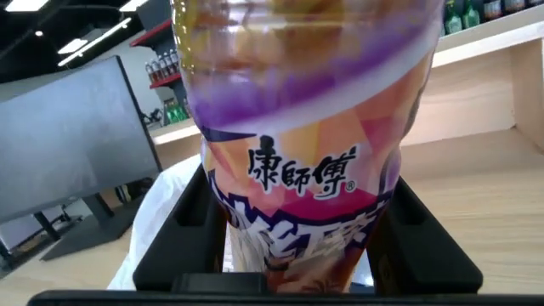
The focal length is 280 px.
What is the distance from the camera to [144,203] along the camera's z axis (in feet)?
1.48

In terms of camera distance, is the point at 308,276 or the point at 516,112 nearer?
the point at 308,276

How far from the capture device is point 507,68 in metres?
0.42

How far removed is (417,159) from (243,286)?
50.0 centimetres

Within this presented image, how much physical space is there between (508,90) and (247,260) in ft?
1.72

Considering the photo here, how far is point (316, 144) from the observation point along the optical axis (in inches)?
2.51

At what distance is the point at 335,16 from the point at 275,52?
0.041ft

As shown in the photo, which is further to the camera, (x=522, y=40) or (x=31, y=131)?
(x=31, y=131)

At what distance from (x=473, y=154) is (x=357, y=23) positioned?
1.623 ft

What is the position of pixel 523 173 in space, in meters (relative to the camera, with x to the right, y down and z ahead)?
(0.332, 0.026, 0.363)

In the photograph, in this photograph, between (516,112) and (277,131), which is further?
(516,112)

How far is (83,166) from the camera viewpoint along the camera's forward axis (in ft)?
2.20

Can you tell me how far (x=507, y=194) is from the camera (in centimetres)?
34.2

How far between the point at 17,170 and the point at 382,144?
2.951ft

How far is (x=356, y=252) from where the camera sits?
0.290ft

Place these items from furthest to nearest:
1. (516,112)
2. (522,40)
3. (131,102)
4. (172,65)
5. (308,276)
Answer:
(172,65), (131,102), (516,112), (522,40), (308,276)

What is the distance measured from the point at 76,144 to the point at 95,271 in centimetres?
30.9

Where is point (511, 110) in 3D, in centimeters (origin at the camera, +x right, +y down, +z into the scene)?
(38.6, -6.9, 44.3)

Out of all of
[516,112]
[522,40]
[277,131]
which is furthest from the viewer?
[516,112]

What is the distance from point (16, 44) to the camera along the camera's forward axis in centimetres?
365.8

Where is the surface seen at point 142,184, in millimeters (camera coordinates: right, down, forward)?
(-390, 92, 841)

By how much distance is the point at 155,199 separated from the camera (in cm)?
46.9

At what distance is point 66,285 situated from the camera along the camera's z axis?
1.744ft
